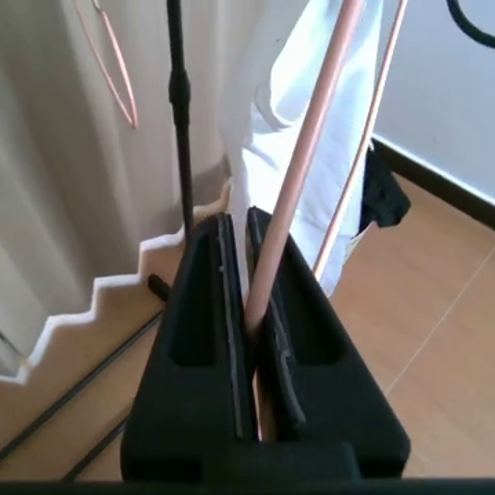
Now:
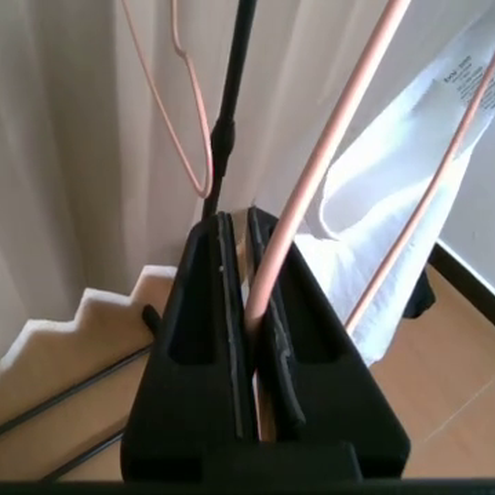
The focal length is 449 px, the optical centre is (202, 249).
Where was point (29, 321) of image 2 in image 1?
[50, 318]
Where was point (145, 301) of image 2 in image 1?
[149, 272]
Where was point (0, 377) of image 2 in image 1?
[32, 373]
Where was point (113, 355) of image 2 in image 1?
[130, 327]
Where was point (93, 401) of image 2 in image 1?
[122, 372]
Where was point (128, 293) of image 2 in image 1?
[135, 271]
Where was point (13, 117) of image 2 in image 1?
out of view
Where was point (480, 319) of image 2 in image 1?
[460, 217]
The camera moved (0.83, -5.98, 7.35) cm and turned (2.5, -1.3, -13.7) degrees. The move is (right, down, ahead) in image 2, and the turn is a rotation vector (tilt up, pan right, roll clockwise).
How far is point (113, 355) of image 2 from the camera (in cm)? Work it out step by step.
In image 1: (130, 327)
Lens distortion: small
With the camera's turn undone = (130, 327) rotated by (-2.5, 1.3, 13.7) degrees = (121, 329)
Disparity in y = 329 - 355 = -26 px
Pixels from centre = 329 - 249 = 80 px
Depth = (focal length · move down - pixels from centre · move ahead) / disparity = (449 · (-5.98) - 80 · 7.35) / (-26) = (-2685.02 - 588) / (-26) = -3273.02 / (-26) = 125.9 cm
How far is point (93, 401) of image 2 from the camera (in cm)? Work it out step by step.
In image 1: (122, 372)
Lens distortion: small
With the camera's turn undone = (122, 372) rotated by (-2.5, 1.3, 13.7) degrees = (102, 371)
Disparity in y = 371 - 401 = -30 px
Pixels from centre = 371 - 249 = 122 px
Depth = (focal length · move down - pixels from centre · move ahead) / disparity = (449 · (-5.98) - 122 · 7.35) / (-30) = (-2685.02 - 896.7) / (-30) = -3581.72 / (-30) = 119.4 cm
